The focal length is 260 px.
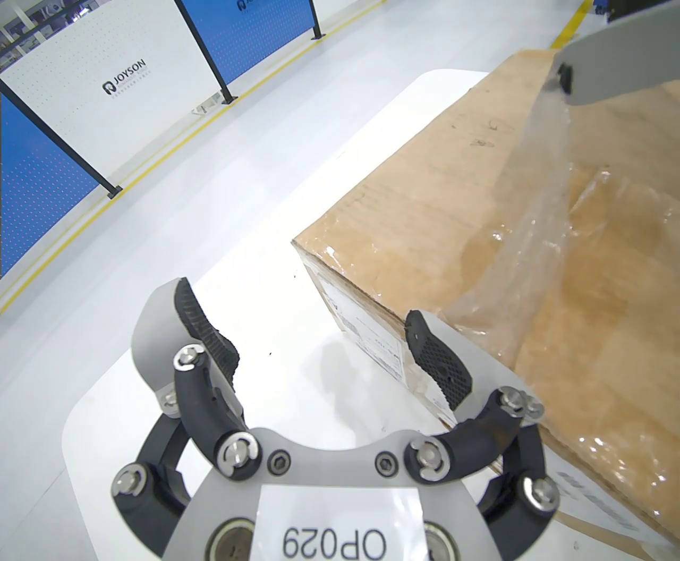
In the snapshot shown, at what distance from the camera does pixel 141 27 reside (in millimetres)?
1712

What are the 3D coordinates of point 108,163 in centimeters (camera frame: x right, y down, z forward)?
(-184.1, -102.3, 201.0)

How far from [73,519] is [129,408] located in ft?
4.03

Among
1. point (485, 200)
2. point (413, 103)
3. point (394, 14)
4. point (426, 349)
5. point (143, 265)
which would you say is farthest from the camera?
point (394, 14)

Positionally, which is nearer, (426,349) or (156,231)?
(426,349)

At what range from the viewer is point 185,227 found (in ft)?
5.22

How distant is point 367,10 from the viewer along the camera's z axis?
2967 mm

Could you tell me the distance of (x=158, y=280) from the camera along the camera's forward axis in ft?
4.64

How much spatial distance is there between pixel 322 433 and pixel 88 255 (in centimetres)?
232.3

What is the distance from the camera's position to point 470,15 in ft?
7.38

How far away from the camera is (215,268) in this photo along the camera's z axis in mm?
402

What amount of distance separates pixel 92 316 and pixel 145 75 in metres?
1.93

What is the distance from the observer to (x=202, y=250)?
1.44m

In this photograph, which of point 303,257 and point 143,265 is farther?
point 143,265

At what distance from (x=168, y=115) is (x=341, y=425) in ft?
9.53

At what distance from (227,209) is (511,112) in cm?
162.8

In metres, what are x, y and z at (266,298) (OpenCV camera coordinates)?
(-0.085, 0.016, 0.349)

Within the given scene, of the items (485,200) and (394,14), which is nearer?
(485,200)

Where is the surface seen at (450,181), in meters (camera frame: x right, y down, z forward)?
(0.078, -0.068, 0.162)

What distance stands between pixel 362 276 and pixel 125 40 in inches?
111.97

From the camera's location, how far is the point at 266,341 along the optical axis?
316 millimetres

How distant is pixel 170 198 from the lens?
1821mm

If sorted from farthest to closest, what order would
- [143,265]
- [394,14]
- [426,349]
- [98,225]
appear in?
[394,14] > [98,225] > [143,265] > [426,349]
